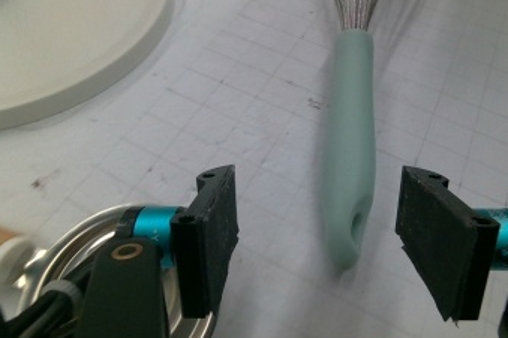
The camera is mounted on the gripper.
What's the actual width across the handle at [348, 156]?
(a) 1.0 centimetres (b) 2.3 centimetres

b

Estimate the distance between the camera and the handle at [348, 156].
(a) 14.6 centimetres (b) 7.1 centimetres (c) 3.5 centimetres (d) 1.7 centimetres

a

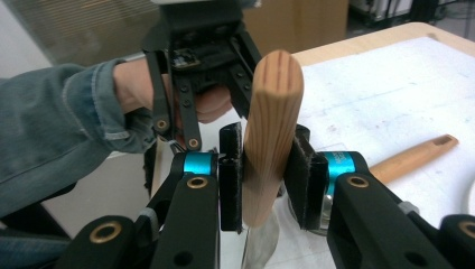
What's the actual width across the wooden handle at [278, 84]?
(a) 5.0 centimetres (b) 1.7 centimetres (c) 2.9 centimetres

b

Estimate the distance between the camera and the wooden handle at [278, 84].
(a) 16.9 centimetres (b) 4.6 centimetres (c) 7.1 centimetres (d) 10.9 centimetres

c

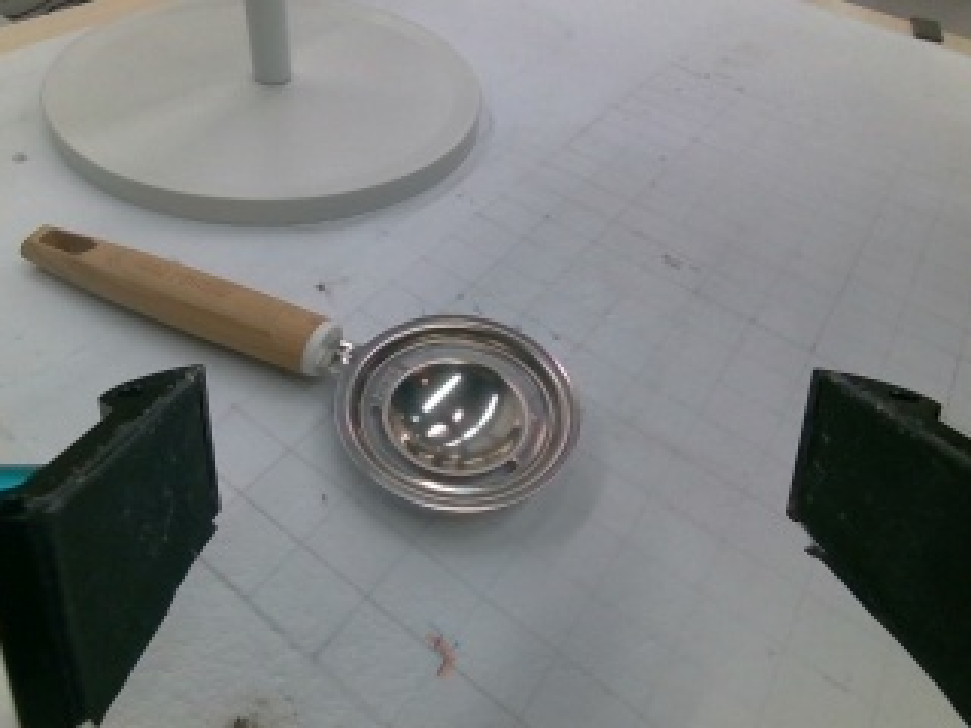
Estimate the distance between the camera and the wooden handle.
(a) 148.3 centimetres (b) 20.8 centimetres (c) 40.1 centimetres (d) 77.1 centimetres

b

